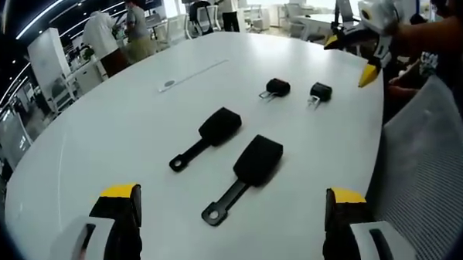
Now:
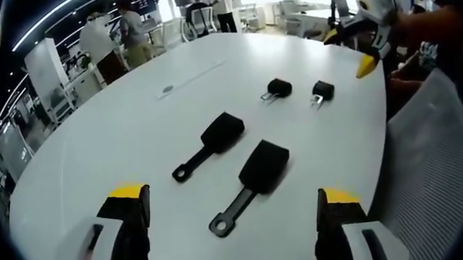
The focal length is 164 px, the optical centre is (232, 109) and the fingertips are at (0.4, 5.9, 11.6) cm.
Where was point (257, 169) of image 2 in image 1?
[252, 163]
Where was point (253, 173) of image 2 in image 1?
[248, 166]
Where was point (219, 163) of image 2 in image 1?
[215, 155]
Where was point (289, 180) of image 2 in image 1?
[283, 175]
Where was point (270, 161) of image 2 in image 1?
[265, 156]
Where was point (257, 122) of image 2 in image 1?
[254, 118]
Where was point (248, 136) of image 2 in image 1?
[245, 130]
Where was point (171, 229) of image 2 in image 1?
[165, 216]
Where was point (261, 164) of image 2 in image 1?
[256, 158]
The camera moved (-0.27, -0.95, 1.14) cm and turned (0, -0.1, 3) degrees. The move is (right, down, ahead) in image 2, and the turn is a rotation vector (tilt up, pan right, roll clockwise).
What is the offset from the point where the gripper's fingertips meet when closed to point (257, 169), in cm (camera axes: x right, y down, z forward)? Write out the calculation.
Match in image 1: (252, 163)
Lens distortion: small
Corrected for the turn = (252, 163) rotated by (0, 0.1, -3) degrees = (255, 162)
Shift in y = 162 - 169 = -7 px, too small to triangulate
Estimated depth: about 21.8 cm
Right of the camera: about 3.6 cm
Down from the camera: about 8.5 cm
From the fingertips = (right, down, depth) - fingertips = (3.6, 8.5, 21.8) - (0.4, 5.9, 11.6) = (3.2, 2.6, 10.2) cm
If I closed now, would that point be between the fingertips? no
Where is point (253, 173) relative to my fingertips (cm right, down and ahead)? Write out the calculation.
Match in image 1: (248, 166)
Lens distortion: small
Corrected for the turn = (248, 166) rotated by (0, 0.1, -3) degrees = (251, 165)
Shift in y = 165 - 173 = -8 px, too small to triangulate
Estimated depth: about 21.5 cm
Right of the camera: about 3.1 cm
Down from the camera: about 9.0 cm
From the fingertips = (right, down, depth) - fingertips = (3.1, 9.0, 21.5) - (0.4, 5.9, 11.6) = (2.7, 3.1, 9.9) cm
If I closed now, would that point be between the fingertips? no
